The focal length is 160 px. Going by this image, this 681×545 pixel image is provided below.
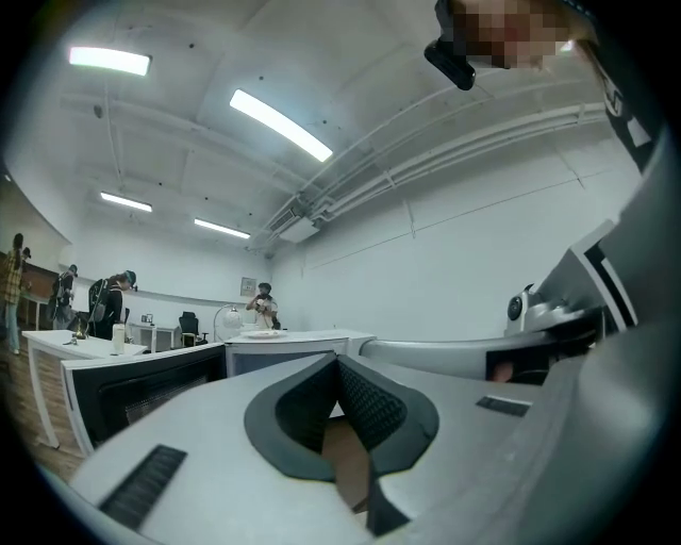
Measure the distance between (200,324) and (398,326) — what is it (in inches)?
177.45

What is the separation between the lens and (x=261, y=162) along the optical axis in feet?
7.120

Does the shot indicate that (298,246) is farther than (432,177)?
Yes

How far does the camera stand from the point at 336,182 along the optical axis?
2.644 metres

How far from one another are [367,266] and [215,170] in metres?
3.201

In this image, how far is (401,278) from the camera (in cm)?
217.3

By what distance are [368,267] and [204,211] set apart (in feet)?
12.853

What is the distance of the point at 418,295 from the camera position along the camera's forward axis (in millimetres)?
1963

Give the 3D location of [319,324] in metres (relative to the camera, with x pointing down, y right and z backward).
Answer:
(1.019, -0.425, -3.079)

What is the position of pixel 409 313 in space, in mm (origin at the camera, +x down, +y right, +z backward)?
(541, 902, -2003)

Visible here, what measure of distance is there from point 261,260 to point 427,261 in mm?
4552

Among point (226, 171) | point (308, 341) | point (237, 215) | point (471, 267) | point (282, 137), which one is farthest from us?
point (237, 215)

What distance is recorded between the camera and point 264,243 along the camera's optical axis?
4.178 metres

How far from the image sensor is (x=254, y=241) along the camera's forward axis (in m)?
4.084

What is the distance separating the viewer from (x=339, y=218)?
3.241 m

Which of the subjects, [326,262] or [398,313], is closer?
[398,313]

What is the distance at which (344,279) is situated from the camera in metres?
2.874

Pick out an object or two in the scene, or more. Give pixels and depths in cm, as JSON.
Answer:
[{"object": "microwave", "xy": [282, 346], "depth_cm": 39.2}]
